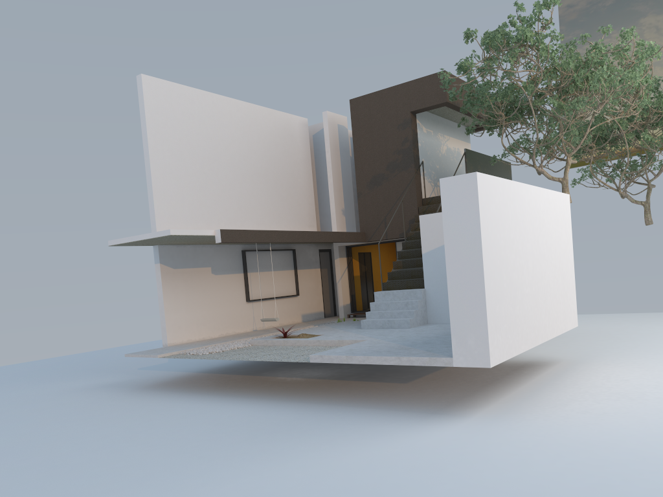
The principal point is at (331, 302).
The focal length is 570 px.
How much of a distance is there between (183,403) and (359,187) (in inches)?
314

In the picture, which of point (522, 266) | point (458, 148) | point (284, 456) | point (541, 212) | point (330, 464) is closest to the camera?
point (330, 464)

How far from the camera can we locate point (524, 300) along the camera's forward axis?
26.3 ft

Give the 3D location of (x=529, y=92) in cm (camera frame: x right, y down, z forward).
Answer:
(375, -398, 1080)

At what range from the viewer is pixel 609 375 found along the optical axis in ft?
29.2

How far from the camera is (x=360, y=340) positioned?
9.98m

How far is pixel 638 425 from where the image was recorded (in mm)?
6250

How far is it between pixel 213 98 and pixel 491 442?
428 inches

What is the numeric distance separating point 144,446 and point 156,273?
5.95 meters

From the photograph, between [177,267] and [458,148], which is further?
[458,148]

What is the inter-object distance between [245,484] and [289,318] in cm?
1017

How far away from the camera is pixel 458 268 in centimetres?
705

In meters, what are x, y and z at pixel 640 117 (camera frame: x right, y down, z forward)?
(8.40, -5.03, 15.53)

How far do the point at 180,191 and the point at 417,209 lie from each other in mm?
5658

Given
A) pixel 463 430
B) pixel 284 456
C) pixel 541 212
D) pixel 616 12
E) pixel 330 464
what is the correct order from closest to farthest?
1. pixel 330 464
2. pixel 284 456
3. pixel 463 430
4. pixel 541 212
5. pixel 616 12

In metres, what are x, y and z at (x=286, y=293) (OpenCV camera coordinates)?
(-1.21, -0.24, 15.43)

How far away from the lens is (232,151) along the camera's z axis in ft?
46.2

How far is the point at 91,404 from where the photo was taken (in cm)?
1009

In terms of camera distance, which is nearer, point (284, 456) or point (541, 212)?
point (284, 456)

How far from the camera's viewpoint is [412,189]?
14171 millimetres

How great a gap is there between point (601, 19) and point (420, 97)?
1321 cm

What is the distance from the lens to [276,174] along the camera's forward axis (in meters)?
15.3

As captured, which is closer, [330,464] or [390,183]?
[330,464]
